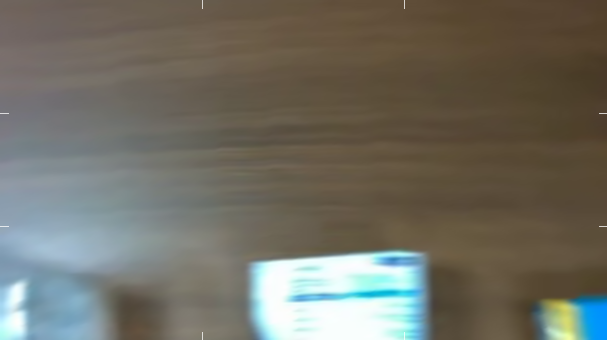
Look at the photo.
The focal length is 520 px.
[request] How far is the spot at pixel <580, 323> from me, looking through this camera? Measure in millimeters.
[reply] 239
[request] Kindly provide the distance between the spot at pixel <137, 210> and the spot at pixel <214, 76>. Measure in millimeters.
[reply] 102
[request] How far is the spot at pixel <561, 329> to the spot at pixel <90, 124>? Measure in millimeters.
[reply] 320
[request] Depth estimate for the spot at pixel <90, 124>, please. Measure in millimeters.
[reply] 374
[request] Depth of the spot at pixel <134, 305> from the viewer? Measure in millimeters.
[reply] 321
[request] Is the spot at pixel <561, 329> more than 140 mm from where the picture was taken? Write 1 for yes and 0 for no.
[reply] 1
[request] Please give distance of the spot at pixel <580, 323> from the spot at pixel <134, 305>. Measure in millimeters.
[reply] 251
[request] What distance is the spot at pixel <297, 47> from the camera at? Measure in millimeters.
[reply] 356
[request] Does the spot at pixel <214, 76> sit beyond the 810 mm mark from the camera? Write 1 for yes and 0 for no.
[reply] 0
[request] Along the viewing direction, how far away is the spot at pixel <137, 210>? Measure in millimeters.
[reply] 342
